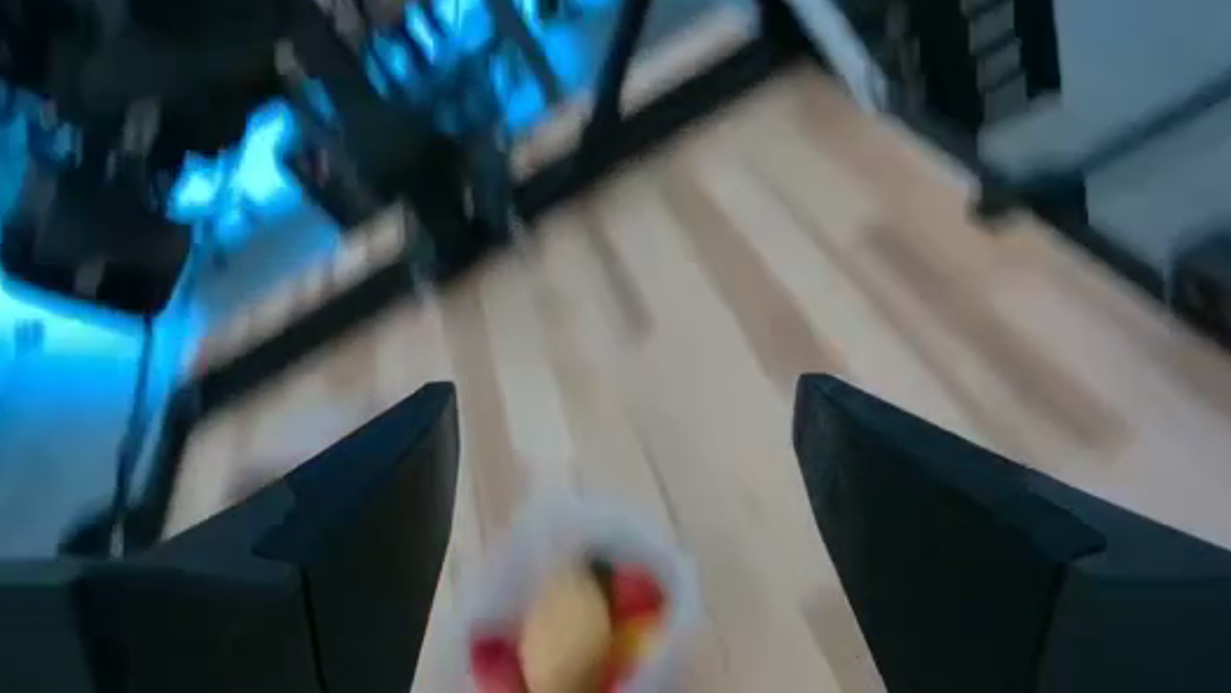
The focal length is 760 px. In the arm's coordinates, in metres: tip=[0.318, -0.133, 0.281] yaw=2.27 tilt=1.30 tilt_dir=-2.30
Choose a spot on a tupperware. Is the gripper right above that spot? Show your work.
Tupperware: pixel (574, 614)
Going straight down, the gripper lands: below the image
Offset right in the image ≈ -0.121 m
Offset up in the image ≈ 0.119 m
Image right, in the arm's axes = (cos(yaw), sin(yaw)) = (cos(2.27), sin(2.27)) = (-0.644, 0.765)
Image up, in the arm's axes = (-sin(yaw), cos(yaw)) = (-0.765, -0.644)
Move = offset right × image right + offset up × image up = -0.121 × (-0.644, 0.765) + 0.119 × (-0.765, -0.644) = (-0.013, -0.169) m
Goal = tip + move = (0.318, -0.133) + (-0.013, -0.169) = (0.305, -0.302) m
Distance to move = √((-0.013)² + (-0.169)²) = 0.169 m
Lined up (within 0.02 m)? 0.169 ≥ 0.02, so no
